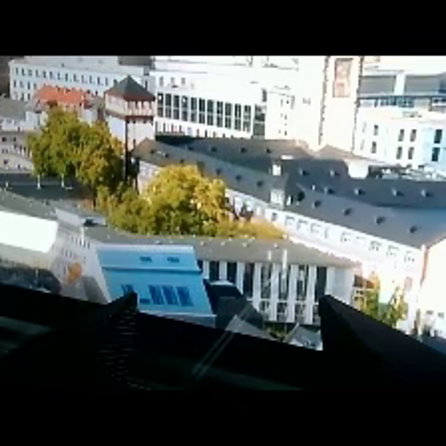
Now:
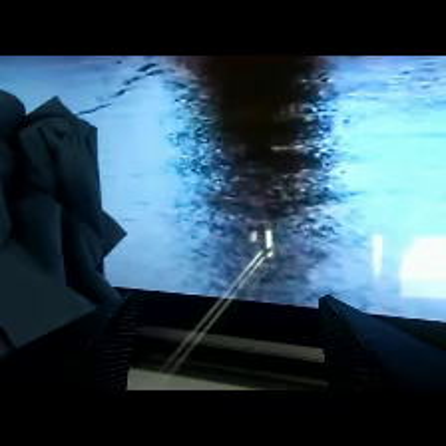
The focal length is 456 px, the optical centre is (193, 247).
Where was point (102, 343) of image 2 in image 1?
on the gripper
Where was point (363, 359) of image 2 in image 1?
on the gripper
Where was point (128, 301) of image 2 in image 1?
on the gripper
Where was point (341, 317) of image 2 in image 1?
on the gripper
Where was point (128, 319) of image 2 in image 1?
on the gripper
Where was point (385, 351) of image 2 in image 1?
on the gripper
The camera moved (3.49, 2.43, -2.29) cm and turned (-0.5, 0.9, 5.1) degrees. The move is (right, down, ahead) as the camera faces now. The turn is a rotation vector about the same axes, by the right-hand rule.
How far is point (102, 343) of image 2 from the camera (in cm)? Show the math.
In image 1: it moves with the camera, so can't triangulate
Estimated depth ~ 13.4 cm
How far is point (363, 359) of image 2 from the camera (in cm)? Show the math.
In image 1: it moves with the camera, so can't triangulate
Estimated depth ~ 12.6 cm
